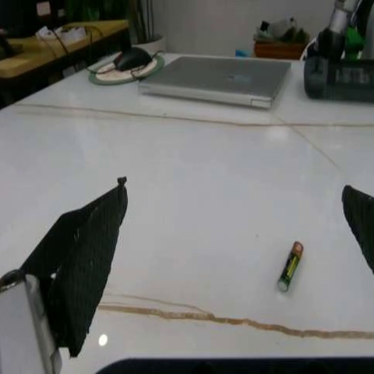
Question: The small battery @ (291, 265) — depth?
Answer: ~22.0 centimetres

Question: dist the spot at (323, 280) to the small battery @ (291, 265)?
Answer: ~2.9 centimetres

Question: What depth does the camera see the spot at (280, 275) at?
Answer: ~22.3 centimetres

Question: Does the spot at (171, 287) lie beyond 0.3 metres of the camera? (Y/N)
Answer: N

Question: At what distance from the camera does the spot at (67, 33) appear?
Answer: ~130.4 centimetres

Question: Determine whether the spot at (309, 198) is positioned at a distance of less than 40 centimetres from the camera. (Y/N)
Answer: Y

